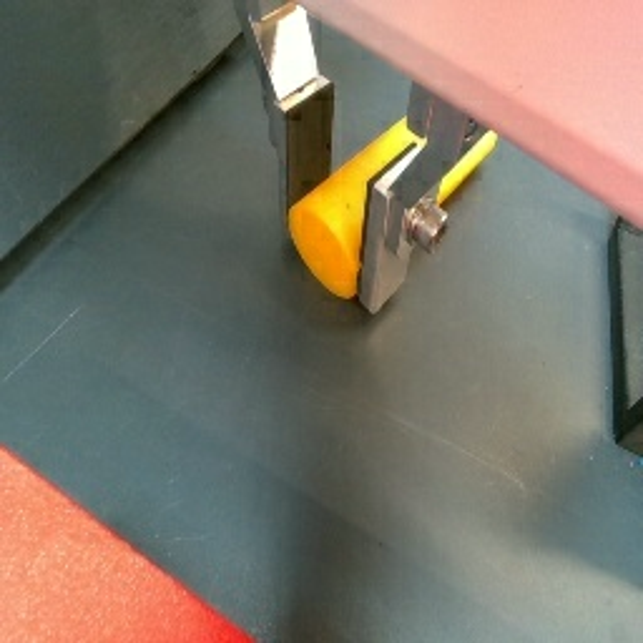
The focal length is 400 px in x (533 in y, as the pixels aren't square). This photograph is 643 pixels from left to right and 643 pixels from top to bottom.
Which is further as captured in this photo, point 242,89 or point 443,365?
point 242,89

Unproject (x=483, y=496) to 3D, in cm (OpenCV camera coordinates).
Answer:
(5.0, 3.8, 11.5)

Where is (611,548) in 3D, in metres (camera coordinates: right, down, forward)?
(0.084, 0.048, 0.110)

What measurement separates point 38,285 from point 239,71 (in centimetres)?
13.8

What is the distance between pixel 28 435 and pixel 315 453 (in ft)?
0.284

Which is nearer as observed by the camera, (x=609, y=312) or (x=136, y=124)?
(x=609, y=312)

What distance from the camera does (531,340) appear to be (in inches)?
5.62

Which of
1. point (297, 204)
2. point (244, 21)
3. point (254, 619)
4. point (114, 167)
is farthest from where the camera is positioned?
point (114, 167)

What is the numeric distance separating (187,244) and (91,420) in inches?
2.43

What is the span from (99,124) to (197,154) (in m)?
0.041

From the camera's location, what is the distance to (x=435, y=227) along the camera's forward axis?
0.371 feet

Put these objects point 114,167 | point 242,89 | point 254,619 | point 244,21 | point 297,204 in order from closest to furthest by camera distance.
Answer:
1. point 254,619
2. point 244,21
3. point 297,204
4. point 114,167
5. point 242,89

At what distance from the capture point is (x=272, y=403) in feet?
0.415

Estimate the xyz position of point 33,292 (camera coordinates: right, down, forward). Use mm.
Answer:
(-103, -9, 143)

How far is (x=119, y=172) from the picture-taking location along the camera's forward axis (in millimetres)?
176

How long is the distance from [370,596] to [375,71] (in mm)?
210

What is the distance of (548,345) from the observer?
5.59 inches

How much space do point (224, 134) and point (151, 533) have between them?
0.467 feet

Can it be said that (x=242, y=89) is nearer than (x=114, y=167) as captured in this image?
No

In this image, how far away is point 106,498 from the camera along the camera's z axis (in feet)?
0.361

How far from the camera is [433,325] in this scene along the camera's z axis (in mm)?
144

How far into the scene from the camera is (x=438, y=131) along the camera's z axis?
0.095 metres

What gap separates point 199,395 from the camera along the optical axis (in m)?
0.126
